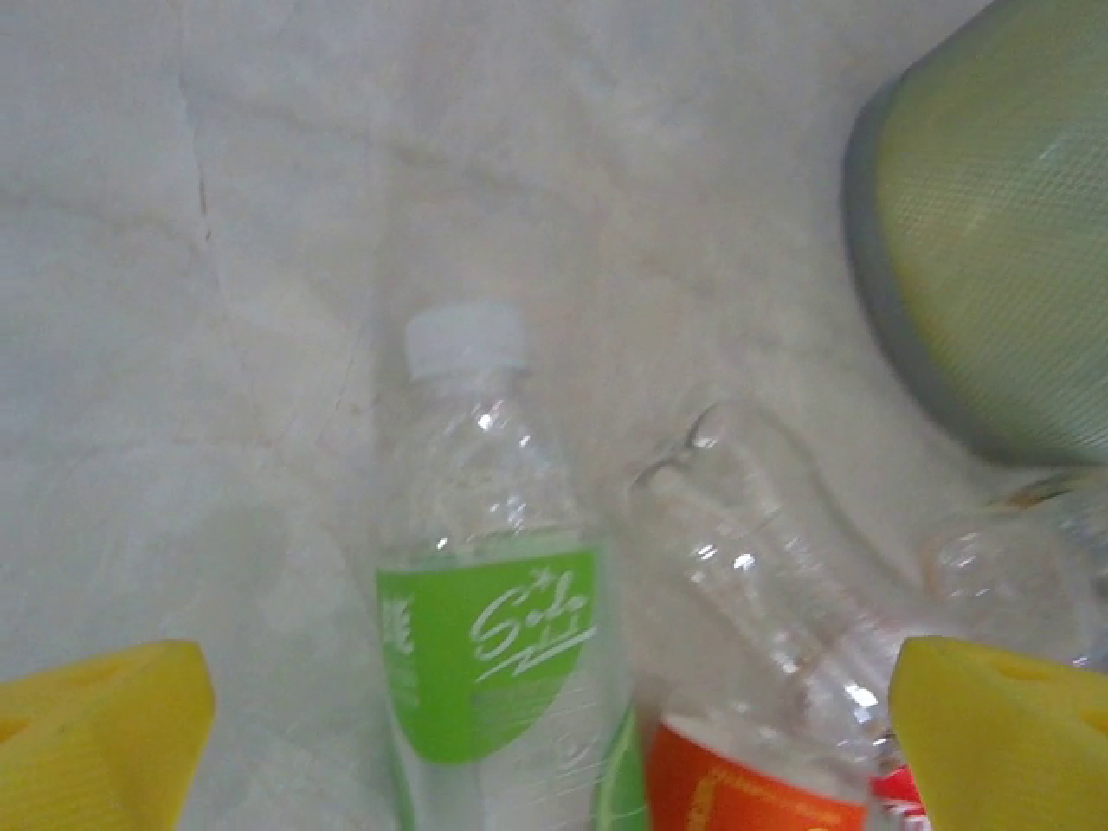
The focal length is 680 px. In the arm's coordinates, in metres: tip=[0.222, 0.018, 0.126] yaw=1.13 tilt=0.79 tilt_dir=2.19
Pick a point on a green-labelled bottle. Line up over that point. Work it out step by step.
Green-labelled bottle: pixel (494, 639)
Going straight down, the gripper lands at: (426, 638)
Gap right in the picture ≈ 0.013 m
Gap up in the picture ≈ 0.000 m
Picture right, in the arm's axes = (cos(yaw), sin(yaw)) = (cos(1.13), sin(1.13)) = (0.427, 0.904)
Picture up, in the arm's axes = (-sin(yaw), cos(yaw)) = (-0.904, 0.427)
Move = gap right × picture right + gap up × picture up = 0.013 × (0.427, 0.904) + 0.000 × (-0.904, 0.427) = (0.006, 0.012) m
New position = tip + move = (0.222, 0.018) + (0.006, 0.012) = (0.228, 0.030) m
Distance to move = √(0.006² + 0.012²) = 0.013 m
Lined up to begin with (within 0.02 m)? 0.013 < 0.02, so yes
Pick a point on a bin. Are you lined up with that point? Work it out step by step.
Bin: pixel (1004, 225)
Going straight down, the gripper lands at: (426, 638)
Gap right in the picture ≈ 0.180 m
Gap up in the picture ≈ 0.122 m
Picture right, in the arm's axes = (cos(yaw), sin(yaw)) = (cos(1.13), sin(1.13)) = (0.427, 0.904)
Picture up, in the arm's axes = (-sin(yaw), cos(yaw)) = (-0.904, 0.427)
Move = gap right × picture right + gap up × picture up = 0.180 × (0.427, 0.904) + 0.122 × (-0.904, 0.427) = (-0.033, 0.215) m
New position = tip + move = (0.222, 0.018) + (-0.033, 0.215) = (0.189, 0.233) m
Distance to move = √((-0.033)² + 0.215²) = 0.218 m
Lined up (within 0.02 m)? 0.218 ≥ 0.02, so no
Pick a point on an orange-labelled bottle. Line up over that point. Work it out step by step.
Orange-labelled bottle: pixel (762, 606)
Going straight down, the gripper lands at: (426, 638)
Gap right in the picture ≈ 0.140 m
Gap up in the picture ≈ 0.000 m
Picture right, in the arm's axes = (cos(yaw), sin(yaw)) = (cos(1.13), sin(1.13)) = (0.427, 0.904)
Picture up, in the arm's axes = (-sin(yaw), cos(yaw)) = (-0.904, 0.427)
Move = gap right × picture right + gap up × picture up = 0.140 × (0.427, 0.904) + 0.000 × (-0.904, 0.427) = (0.060, 0.127) m
New position = tip + move = (0.222, 0.018) + (0.060, 0.127) = (0.282, 0.145) m
Distance to move = √(0.060² + 0.127²) = 0.140 m
Lined up to begin with (within 0.02 m)? 0.140 ≥ 0.02, so no
